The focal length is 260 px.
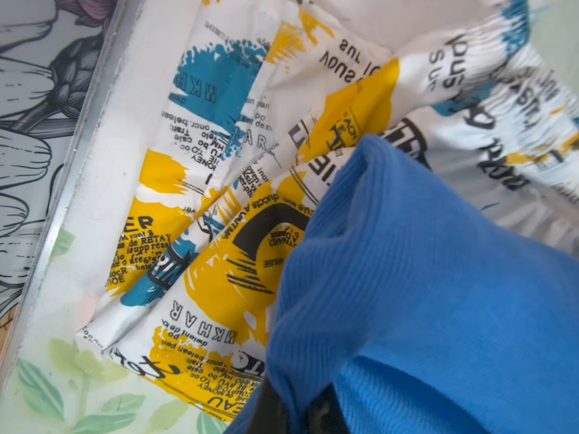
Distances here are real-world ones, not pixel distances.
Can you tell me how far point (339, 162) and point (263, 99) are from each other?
5.4 cm

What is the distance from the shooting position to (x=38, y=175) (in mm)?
183

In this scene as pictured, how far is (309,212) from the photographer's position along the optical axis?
0.418 feet

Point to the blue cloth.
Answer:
[454,308]

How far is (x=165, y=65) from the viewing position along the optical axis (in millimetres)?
146

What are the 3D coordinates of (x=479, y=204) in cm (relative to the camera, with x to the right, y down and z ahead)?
(9.6, -0.6, 12.6)

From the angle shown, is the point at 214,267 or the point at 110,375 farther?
the point at 110,375

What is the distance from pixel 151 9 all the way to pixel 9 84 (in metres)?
0.086

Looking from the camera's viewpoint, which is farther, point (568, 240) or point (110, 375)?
point (110, 375)

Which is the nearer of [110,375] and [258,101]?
[258,101]

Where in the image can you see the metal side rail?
(59, 190)

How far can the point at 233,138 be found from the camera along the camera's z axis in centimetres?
14.3

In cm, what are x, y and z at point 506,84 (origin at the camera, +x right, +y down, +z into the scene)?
(8.8, -5.0, 10.0)

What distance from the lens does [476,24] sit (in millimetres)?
105

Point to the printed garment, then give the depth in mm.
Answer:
(217,190), 150 mm

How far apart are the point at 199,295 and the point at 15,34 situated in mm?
159

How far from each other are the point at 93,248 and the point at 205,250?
84 millimetres

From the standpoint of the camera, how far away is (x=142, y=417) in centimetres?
18.8

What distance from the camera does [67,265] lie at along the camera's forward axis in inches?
6.59

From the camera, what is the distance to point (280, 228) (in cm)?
14.1
